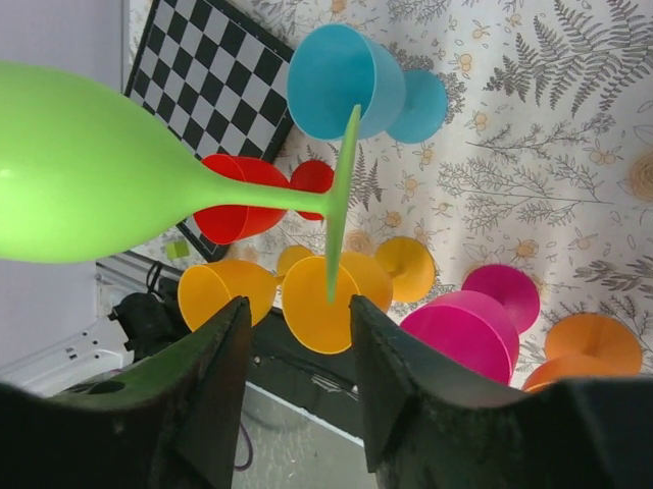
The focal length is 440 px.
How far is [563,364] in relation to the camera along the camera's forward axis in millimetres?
362

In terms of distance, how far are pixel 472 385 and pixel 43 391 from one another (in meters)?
0.557

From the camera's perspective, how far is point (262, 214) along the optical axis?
16.61 inches

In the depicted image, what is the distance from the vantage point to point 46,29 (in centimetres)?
69.1

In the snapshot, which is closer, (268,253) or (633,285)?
(633,285)

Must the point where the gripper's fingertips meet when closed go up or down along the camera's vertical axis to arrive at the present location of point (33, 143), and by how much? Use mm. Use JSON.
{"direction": "up", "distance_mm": 54}

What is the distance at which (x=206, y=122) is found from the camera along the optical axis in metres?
0.610

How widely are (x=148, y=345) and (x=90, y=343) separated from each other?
7.1 cm

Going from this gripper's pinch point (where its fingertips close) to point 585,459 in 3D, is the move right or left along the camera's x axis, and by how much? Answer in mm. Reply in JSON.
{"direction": "right", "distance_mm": 28}

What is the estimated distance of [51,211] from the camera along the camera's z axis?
0.484 ft

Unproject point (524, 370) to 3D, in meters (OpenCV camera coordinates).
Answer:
(0.199, 0.127, 0.451)

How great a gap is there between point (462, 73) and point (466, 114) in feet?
0.131

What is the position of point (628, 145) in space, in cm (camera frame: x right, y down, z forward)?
(25.2, -8.3, 38.2)

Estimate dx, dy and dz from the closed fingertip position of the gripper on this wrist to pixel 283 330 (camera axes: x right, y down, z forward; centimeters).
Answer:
(-5.2, 10.0, 46.1)

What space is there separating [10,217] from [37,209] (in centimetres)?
1.1

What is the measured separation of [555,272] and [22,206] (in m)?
0.425

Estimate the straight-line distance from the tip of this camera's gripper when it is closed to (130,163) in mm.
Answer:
78

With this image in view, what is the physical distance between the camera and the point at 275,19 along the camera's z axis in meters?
0.551

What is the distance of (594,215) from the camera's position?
401 millimetres

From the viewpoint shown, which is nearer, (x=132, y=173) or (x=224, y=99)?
(x=132, y=173)

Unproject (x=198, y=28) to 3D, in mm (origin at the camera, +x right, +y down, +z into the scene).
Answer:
(-176, -297, 596)

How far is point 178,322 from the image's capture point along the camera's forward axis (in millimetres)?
636

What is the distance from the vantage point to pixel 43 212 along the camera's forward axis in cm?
14.7

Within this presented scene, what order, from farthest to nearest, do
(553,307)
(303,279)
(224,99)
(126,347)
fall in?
(224,99) → (126,347) → (553,307) → (303,279)

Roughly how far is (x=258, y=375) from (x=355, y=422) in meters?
0.160

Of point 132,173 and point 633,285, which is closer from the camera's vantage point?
point 132,173

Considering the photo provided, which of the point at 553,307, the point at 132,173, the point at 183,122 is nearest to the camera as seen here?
the point at 132,173
